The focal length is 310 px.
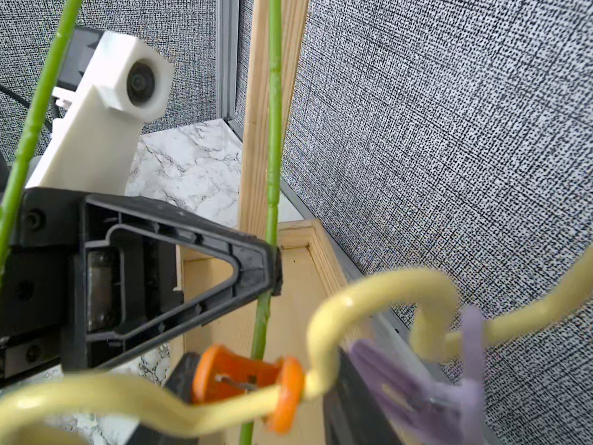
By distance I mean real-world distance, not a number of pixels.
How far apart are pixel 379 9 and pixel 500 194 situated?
9.95 inches

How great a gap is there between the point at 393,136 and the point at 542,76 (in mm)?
171

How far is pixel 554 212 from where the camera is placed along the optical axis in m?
0.301

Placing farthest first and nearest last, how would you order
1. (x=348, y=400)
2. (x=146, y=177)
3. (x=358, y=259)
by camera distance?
(x=146, y=177), (x=358, y=259), (x=348, y=400)

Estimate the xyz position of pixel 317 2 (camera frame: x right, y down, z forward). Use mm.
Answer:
(32, -326, 475)

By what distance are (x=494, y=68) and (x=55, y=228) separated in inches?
14.59

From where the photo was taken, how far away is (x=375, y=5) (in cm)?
39.5

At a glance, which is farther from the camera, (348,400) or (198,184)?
(198,184)

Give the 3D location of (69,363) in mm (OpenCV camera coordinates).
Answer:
(-87, 50, 114)

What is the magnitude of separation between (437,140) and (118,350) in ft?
1.234

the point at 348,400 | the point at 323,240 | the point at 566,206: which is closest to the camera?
the point at 348,400

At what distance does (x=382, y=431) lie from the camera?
0.232 feet

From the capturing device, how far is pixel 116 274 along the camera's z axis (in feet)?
0.397

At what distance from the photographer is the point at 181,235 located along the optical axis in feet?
0.397

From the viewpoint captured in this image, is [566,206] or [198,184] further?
[198,184]

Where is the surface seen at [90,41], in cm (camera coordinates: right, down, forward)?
(-9.3, -7.6, 12.6)

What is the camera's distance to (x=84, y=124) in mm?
123

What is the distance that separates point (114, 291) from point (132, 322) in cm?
1.4

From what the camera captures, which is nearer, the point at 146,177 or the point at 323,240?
the point at 323,240

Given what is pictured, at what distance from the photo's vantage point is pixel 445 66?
1.139 ft

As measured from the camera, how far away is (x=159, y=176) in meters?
0.617

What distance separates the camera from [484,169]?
0.342 metres

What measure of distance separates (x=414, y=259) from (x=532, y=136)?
199 millimetres
